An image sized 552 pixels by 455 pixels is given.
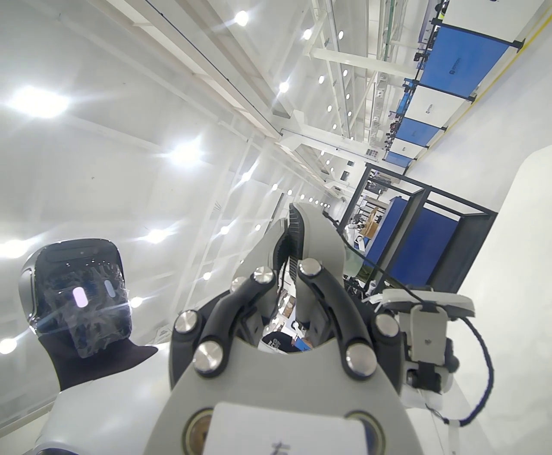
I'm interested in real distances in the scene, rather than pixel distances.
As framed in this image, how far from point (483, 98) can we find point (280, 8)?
3.747 metres

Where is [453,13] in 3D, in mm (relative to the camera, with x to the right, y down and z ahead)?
(2150, -2527, 2215)

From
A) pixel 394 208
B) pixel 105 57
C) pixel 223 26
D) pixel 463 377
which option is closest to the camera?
pixel 463 377

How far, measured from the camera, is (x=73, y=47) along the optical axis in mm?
2141

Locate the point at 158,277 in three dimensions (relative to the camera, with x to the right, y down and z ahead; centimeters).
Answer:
(-246.3, 122.6, 410.2)

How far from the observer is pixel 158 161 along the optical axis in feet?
11.312

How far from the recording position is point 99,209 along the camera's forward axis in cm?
307.7

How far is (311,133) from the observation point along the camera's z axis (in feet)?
16.326

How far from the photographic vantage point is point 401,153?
5333mm

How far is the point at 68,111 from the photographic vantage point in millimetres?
2396

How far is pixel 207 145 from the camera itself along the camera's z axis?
405.1 centimetres

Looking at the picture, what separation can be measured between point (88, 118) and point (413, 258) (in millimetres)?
4117

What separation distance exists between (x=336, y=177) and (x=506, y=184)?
4526 mm

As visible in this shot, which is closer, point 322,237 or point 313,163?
point 322,237

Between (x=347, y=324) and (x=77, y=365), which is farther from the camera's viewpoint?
(x=77, y=365)

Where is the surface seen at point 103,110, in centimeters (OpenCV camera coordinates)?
(-245.7, -149.8, 267.7)

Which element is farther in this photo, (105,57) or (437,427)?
(105,57)

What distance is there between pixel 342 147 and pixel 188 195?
363.3cm

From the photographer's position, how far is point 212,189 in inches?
176.13

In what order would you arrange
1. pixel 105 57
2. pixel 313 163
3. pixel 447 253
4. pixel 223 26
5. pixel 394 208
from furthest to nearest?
pixel 313 163 → pixel 223 26 → pixel 105 57 → pixel 394 208 → pixel 447 253

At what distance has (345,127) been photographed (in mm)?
6448

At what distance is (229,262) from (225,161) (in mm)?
2815

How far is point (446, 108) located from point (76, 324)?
513.7 cm
